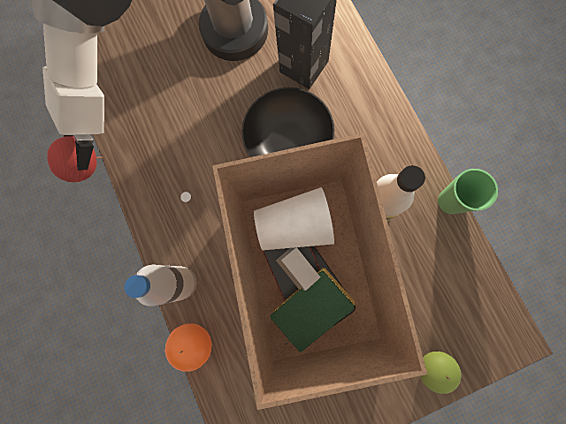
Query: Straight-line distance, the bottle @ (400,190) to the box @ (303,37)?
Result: ~29.3 cm
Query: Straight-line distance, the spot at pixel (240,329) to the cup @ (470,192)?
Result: ~47.1 cm
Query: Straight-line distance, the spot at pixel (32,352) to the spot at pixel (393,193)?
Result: ~164.2 cm
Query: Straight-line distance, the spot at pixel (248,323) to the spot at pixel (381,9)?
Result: ~168.8 cm
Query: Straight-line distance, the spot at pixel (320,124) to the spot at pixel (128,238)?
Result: ~115.5 cm
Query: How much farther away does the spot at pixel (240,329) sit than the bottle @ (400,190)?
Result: ~18.1 cm
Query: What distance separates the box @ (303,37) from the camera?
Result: ~57.7 cm
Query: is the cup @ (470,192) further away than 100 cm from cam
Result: no
